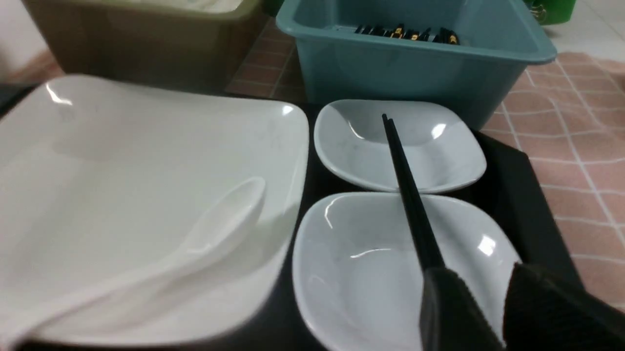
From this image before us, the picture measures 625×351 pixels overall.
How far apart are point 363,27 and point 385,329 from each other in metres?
0.468

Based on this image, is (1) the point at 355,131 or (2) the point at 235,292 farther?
(1) the point at 355,131

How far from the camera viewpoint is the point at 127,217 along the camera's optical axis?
0.301 meters

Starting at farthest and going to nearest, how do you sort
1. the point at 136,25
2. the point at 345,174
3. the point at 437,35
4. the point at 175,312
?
the point at 437,35
the point at 136,25
the point at 345,174
the point at 175,312

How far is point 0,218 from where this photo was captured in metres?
0.287

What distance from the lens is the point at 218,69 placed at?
0.418 m

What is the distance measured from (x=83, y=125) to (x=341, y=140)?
21.3 centimetres

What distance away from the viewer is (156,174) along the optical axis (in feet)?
1.099

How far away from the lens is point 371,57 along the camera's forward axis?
0.368 meters

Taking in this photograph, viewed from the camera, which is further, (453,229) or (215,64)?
(215,64)

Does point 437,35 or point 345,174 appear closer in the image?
point 345,174

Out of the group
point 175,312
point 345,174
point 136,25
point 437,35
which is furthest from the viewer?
point 437,35

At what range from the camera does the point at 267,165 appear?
0.346m

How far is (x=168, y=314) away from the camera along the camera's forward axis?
24.8 cm

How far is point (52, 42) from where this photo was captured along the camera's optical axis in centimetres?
41.8

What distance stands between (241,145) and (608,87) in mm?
434

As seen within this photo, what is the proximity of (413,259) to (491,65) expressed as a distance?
0.176 meters

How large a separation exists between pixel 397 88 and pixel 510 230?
0.537ft

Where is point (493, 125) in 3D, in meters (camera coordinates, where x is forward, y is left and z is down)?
(0.445, -0.172, -0.059)

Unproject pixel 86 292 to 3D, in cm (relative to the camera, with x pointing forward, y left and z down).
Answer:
(25.6, 13.5, 6.3)

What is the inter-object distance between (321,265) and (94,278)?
0.135m

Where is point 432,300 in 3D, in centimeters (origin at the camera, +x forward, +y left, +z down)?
(9.2, -2.3, 2.4)

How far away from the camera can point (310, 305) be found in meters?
0.232
